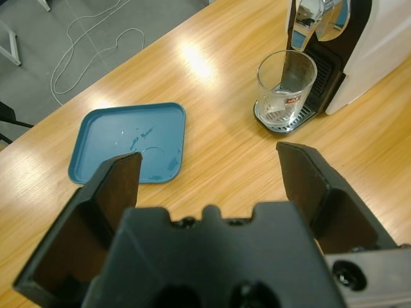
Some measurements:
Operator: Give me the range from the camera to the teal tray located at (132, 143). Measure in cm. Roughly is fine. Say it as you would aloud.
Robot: thirty-eight centimetres
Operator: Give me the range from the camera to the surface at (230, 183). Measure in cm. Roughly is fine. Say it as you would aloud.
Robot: thirty-two centimetres
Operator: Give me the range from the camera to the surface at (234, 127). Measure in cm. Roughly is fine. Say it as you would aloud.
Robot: thirty-five centimetres
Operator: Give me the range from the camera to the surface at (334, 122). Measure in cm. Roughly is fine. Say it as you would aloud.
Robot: thirty-two centimetres
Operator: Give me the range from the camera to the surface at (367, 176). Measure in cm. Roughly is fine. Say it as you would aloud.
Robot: twenty-eight centimetres
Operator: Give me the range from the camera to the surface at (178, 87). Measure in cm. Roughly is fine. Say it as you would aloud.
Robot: forty-one centimetres
